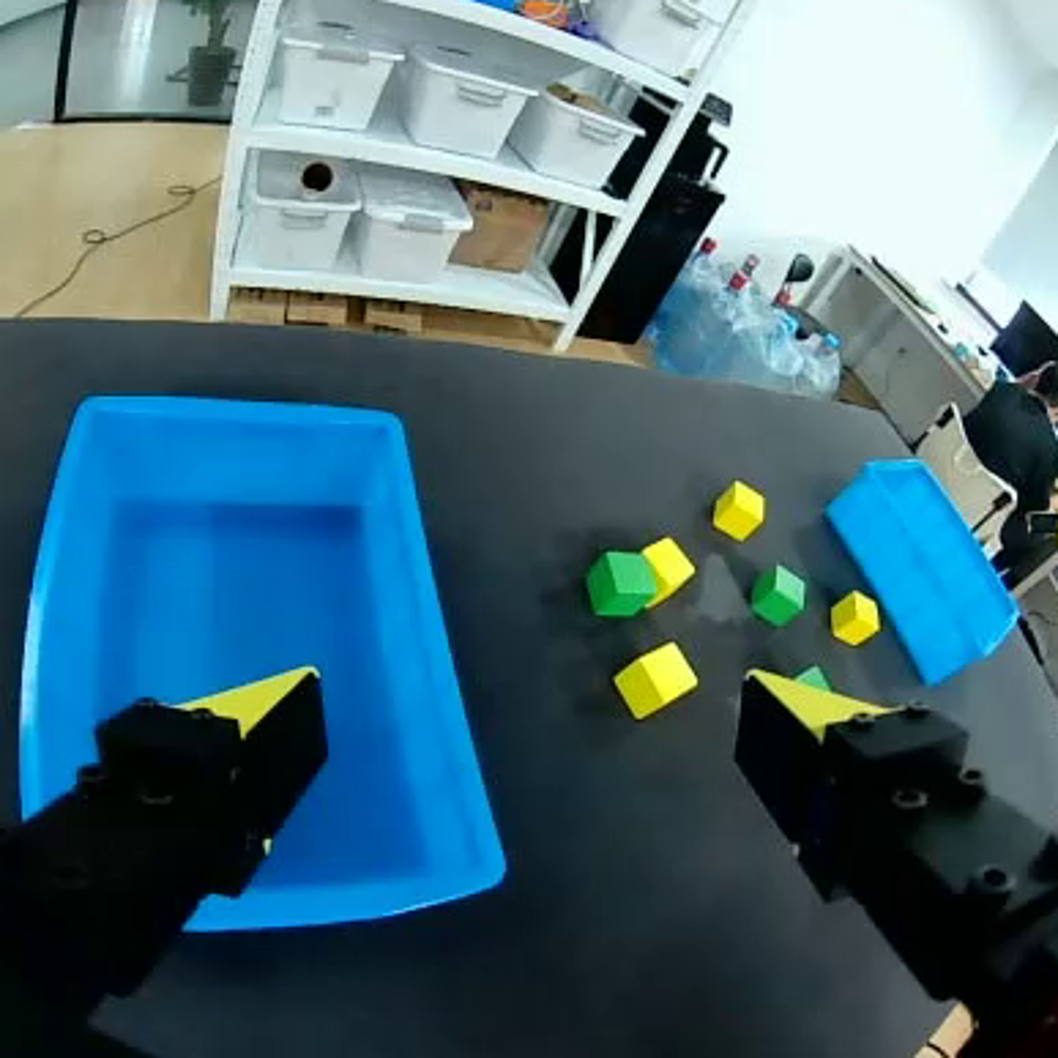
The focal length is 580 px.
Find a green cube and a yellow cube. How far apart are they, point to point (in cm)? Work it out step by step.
Green cube: pixel (621, 580), depth ≈ 33.8 cm
Yellow cube: pixel (657, 676), depth ≈ 30.2 cm
Offset in the image plane ≈ 5.1 cm
Depth offset = 33.8 - 30.2 = 3.6 cm
Straight-line distance = sqrt(offset in the image plane^2 + depth offset^2) = sqrt(5.1^2 + 3.6^2) = 6.2 cm
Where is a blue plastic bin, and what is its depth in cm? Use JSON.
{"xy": [895, 518], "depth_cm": 46.4}
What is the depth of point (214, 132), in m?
2.00
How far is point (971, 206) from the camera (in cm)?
228.5
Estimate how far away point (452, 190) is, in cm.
152.7
